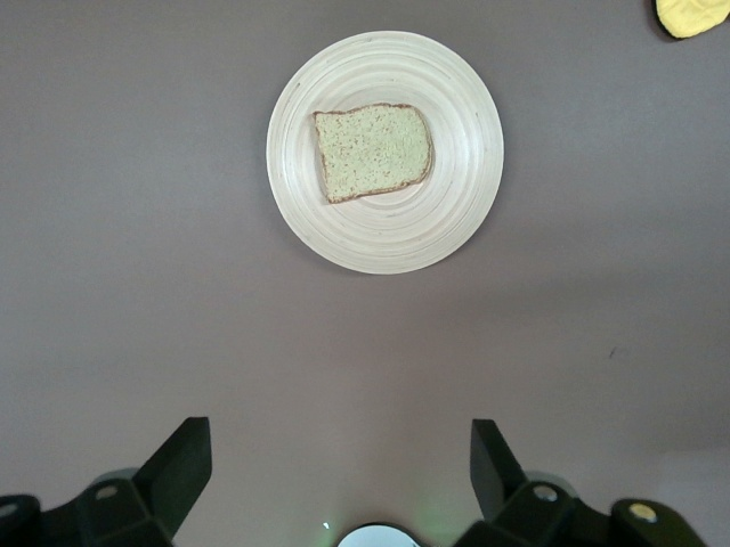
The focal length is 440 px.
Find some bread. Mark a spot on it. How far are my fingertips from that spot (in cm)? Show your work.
Where the fingertips would meet: pixel (340, 445), depth ≈ 16.4 cm
Bread: pixel (376, 148), depth ≈ 57.3 cm
Ahead = object depth - fingertip depth = 57.3 - 16.4 = 40.9 cm
Right of the fingertips ≈ 2.1 cm
Down from the fingertips ≈ -23.0 cm
Total distance = √(ahead² + right² + down²) = √(40.9² + 2.1² + (-23.0)²) = 47.0 cm
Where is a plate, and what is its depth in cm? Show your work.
Pixel: (402, 230)
Edges: (385, 31), (385, 274)
Apparent size = 274 - 31 = 243 px
Actual size ≈ 30.6 cm
Depth = focal length · actual size / apparent size = 440 · 30.6 / 243 = 55.4 cm
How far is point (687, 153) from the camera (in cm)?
58.6
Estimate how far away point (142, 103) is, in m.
0.596
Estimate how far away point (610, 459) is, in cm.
67.6
